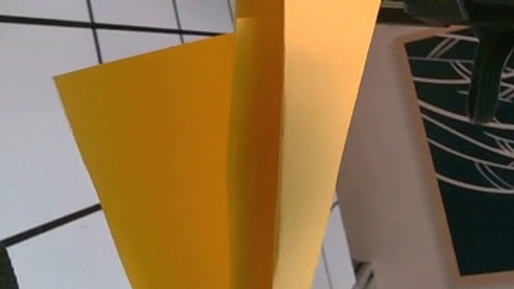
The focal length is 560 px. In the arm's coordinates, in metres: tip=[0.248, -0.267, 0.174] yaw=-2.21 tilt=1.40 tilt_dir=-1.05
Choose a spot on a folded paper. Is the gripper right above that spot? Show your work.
Folded paper: at (293, 149)
Going straight down, the gripper lands at: (256, 275)
Offset right in the image ≈ -0.007 m (measured in the arm's xy plane; from this camera angle, the point appears right of the landing spot)
Offset up in the image ≈ 0.019 m
Image right, in the arm's axes = (cos(yaw), sin(yaw)) = (cos(-2.21), sin(-2.21)) = (-0.597, -0.803)
Image up, in the arm's axes = (-sin(yaw), cos(yaw)) = (0.803, -0.597)
Move = offset right × image right + offset up × image up = -0.007 × (-0.597, -0.803) + 0.019 × (0.803, -0.597) = (0.019, -0.006) m
New position = tip + move = (0.248, -0.267) + (0.019, -0.006) = (0.267, -0.273) m
Distance to move = √(0.019² + (-0.006)²) = 0.01992 m
Lined up (within 0.02 m)? 0.01992 < 0.02, so yes
